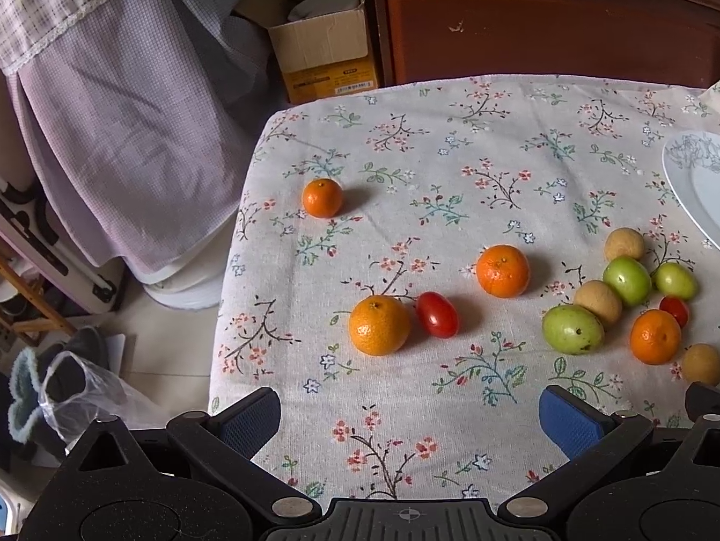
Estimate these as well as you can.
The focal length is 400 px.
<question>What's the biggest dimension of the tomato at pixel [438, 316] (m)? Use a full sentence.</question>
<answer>The real-world length of the tomato at pixel [438, 316] comes to approximately 0.029 m.</answer>
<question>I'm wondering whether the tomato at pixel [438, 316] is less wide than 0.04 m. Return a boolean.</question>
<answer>True</answer>
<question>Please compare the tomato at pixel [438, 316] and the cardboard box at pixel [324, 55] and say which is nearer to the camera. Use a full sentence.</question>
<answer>Of the two, the tomato at pixel [438, 316] and the cardboard box at pixel [324, 55], the one nearest the camera is the tomato.</answer>
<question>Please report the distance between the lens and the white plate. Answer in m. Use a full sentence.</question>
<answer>Relative to the camera, the white plate sits at a depth of 0.296 m.</answer>
